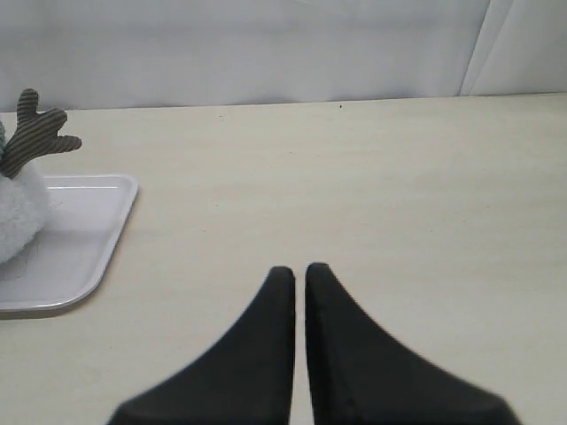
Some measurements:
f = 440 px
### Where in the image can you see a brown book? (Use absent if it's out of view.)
absent

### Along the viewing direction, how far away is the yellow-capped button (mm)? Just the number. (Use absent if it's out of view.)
absent

### The surface at (221, 240) — depth (mm)? Just the number.
425

### From the camera, how far is the surface at (452, 130) (mm)? Just the number.
643

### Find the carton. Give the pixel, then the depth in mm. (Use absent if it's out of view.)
absent

### Point to the tray, then give the depth in mm. (Use absent if it's out of view.)
(84, 252), 407 mm

